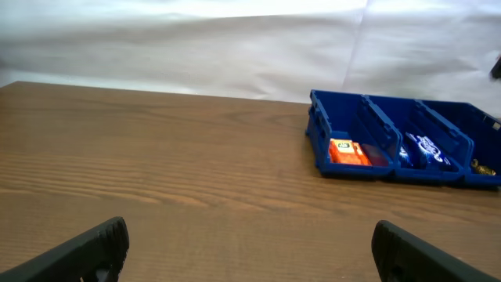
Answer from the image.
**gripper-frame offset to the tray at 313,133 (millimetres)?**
You'd move 97 mm right, 110 mm down and 336 mm forward.

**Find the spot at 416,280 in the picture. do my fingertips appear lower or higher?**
In the picture, the fingertips appear higher than the spot at 416,280.

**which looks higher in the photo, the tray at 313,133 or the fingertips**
In the photo, the tray at 313,133 appears higher than the fingertips.

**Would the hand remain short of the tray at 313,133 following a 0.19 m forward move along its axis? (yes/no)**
yes

